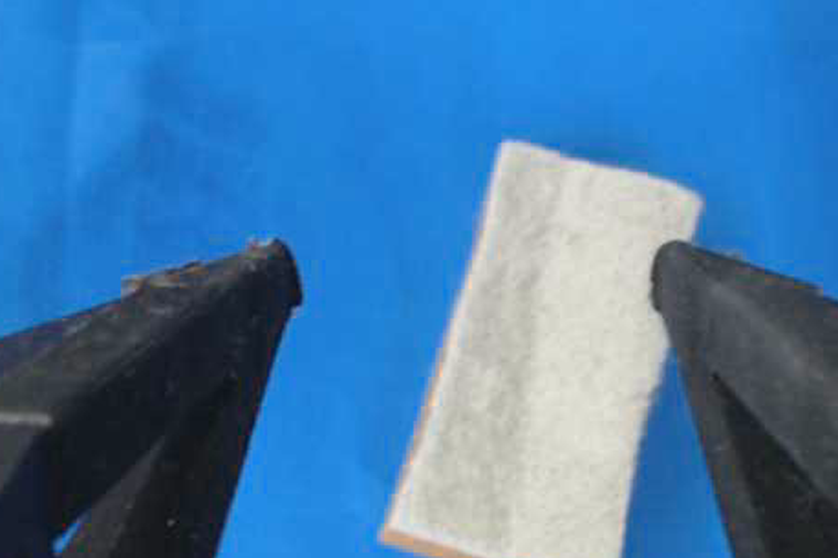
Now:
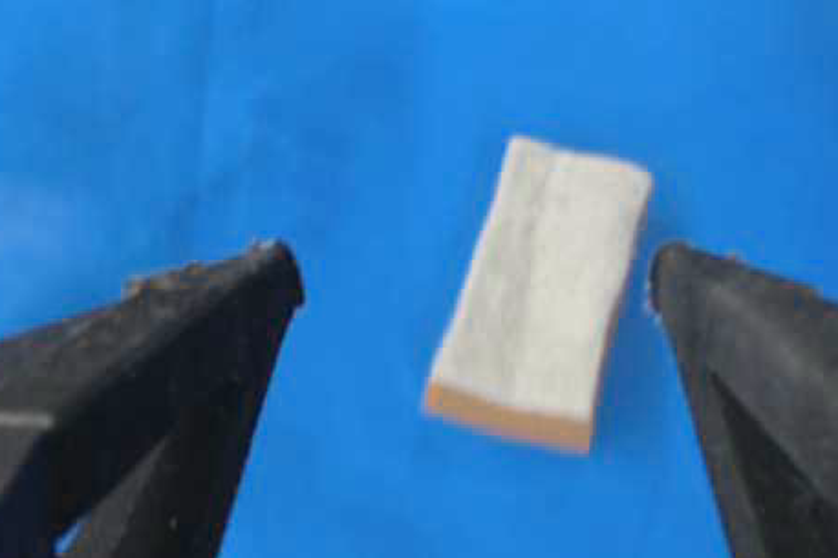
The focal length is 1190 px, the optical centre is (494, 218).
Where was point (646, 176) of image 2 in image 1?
[694, 201]
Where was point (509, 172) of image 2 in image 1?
[500, 191]
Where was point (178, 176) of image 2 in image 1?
[40, 181]
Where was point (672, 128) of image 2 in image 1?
[725, 103]
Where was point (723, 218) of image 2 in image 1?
[796, 241]
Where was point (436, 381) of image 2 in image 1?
[397, 532]
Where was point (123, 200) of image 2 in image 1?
out of view
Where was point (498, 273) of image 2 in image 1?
[485, 356]
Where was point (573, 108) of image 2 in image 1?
[589, 73]
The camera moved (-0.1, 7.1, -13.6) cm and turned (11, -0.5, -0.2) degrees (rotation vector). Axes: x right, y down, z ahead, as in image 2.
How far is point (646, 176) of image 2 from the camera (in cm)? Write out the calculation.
In image 1: (694, 201)
Lens distortion: small
With the camera's turn undone = (694, 201) rotated by (-11, 0.5, 0.2) degrees = (708, 433)
Disparity in y = 433 − 176 = 257 px
Pixels from centre = 433 − 218 = 215 px
Depth = (focal length × move down − pixels from centre × move ahead) ÷ disparity = (1190 × 7.1 − 215 × (-13.6)) ÷ 257 = (8449 − (-2924)) ÷ 257 = 11373 ÷ 257 = 44.3 cm
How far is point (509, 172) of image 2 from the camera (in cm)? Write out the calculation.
In image 1: (500, 191)
Lens distortion: small
With the camera's turn undone = (500, 191) rotated by (-11, 0.5, 0.2) degrees = (510, 421)
Disparity in y = 421 − 172 = 249 px
Pixels from centre = 421 − 218 = 203 px
Depth = (focal length × move down − pixels from centre × move ahead) ÷ disparity = (1190 × 7.1 − 203 × (-13.6)) ÷ 249 = (8449 − (-2760.8)) ÷ 249 = 11209.8 ÷ 249 = 45.0 cm
